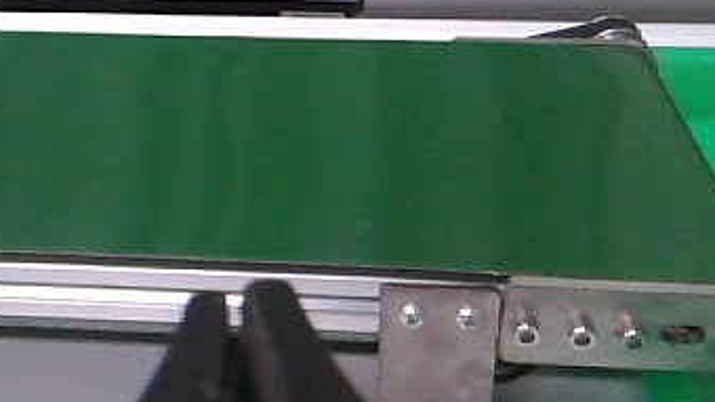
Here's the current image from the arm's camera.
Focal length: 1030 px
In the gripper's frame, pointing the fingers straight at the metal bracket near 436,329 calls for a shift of 5.4 centimeters right and 9.9 centimeters down.
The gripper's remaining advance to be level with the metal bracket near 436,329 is 15.5 centimeters.
